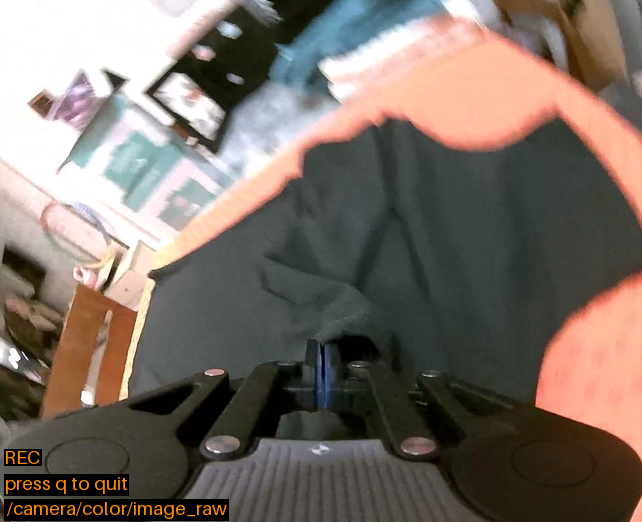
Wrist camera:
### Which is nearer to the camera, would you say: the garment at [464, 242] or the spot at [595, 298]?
the spot at [595, 298]

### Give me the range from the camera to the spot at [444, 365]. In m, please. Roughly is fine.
roughly 0.19 meters

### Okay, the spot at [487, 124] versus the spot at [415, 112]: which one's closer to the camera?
the spot at [487, 124]

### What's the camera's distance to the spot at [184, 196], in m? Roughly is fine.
roughly 0.63 meters

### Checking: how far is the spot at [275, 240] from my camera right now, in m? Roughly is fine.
roughly 0.40 meters

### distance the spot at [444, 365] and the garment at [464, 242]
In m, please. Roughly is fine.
roughly 0.09 meters

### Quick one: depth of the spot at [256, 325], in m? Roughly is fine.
roughly 0.34 meters

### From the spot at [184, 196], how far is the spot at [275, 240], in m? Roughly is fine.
roughly 0.34 meters

